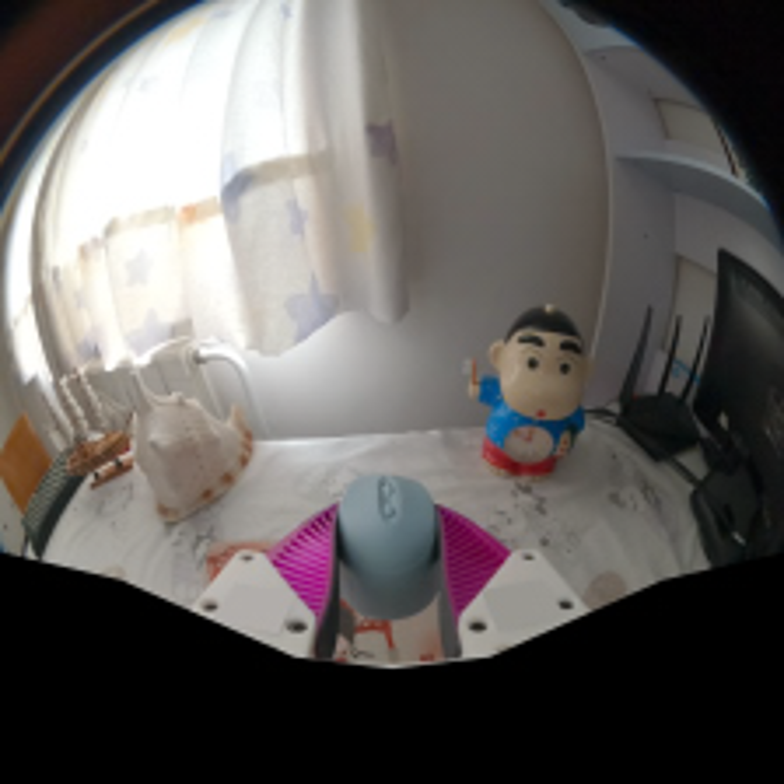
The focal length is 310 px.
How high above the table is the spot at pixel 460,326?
7.5cm

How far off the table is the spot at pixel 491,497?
0.0cm

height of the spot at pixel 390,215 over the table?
31.1cm

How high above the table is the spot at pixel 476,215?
31.0cm

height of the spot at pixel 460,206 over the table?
32.8cm

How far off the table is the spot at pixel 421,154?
43.7cm

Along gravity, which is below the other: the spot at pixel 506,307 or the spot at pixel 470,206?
the spot at pixel 506,307

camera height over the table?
31.9cm

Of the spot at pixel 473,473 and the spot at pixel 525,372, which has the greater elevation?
the spot at pixel 525,372

